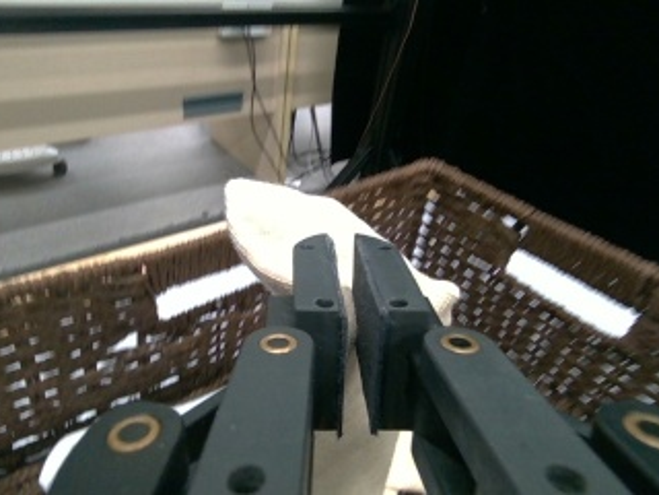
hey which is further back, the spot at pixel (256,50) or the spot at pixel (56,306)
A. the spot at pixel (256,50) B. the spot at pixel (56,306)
A
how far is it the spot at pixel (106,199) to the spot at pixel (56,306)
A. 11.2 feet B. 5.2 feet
B
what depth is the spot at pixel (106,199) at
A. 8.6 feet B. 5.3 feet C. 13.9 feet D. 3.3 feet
B
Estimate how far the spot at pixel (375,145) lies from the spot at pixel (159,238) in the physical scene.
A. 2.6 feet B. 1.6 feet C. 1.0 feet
A
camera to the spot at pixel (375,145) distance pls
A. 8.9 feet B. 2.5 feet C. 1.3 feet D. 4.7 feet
D
